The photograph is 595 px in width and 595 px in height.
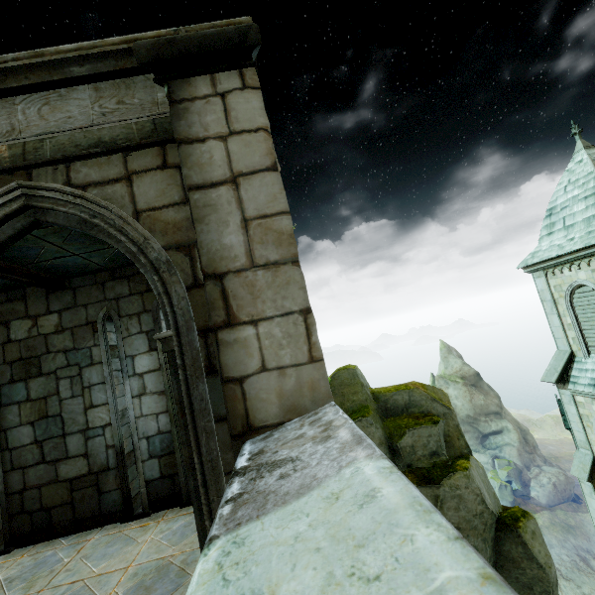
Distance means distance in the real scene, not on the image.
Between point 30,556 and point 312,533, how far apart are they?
6.51 m

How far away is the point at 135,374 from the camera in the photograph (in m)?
5.56

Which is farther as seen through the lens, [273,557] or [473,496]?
[473,496]

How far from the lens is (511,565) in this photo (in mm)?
4181

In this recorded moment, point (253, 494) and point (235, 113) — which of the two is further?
point (235, 113)

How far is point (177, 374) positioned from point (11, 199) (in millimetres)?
1960

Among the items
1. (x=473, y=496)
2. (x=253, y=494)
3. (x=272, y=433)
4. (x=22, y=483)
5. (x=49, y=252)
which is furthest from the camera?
(x=22, y=483)

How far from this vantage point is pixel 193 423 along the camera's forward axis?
237cm

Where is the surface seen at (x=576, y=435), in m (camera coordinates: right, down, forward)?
(14.39, 7.15, 16.64)

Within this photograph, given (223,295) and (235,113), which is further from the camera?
(235,113)

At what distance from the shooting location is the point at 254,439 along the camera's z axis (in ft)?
6.65

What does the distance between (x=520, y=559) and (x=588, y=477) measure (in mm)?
17143

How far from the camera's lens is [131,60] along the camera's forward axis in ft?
9.53

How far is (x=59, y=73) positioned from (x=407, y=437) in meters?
5.85

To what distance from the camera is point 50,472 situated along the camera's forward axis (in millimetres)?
5238

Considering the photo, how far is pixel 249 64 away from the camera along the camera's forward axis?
2.44 m

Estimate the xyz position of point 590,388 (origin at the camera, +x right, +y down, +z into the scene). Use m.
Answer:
(13.75, 4.27, 15.15)

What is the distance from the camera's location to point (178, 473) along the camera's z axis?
210 inches

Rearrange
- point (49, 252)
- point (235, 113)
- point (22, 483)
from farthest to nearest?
1. point (22, 483)
2. point (49, 252)
3. point (235, 113)

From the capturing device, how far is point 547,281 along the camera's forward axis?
56.5 ft

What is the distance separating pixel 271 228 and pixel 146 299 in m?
4.35

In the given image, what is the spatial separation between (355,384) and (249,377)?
355 centimetres

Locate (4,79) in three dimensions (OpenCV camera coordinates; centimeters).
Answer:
(-264, -195, 280)
